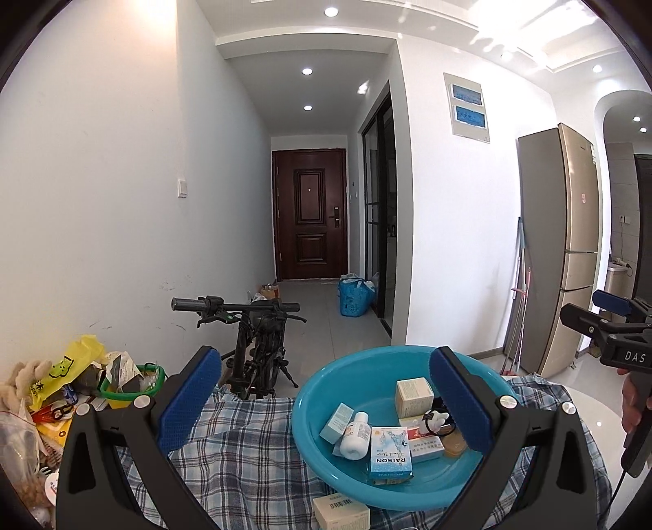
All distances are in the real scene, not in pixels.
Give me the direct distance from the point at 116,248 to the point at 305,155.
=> 3.71m
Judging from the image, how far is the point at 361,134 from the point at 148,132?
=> 2.75m
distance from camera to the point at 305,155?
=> 3.80m
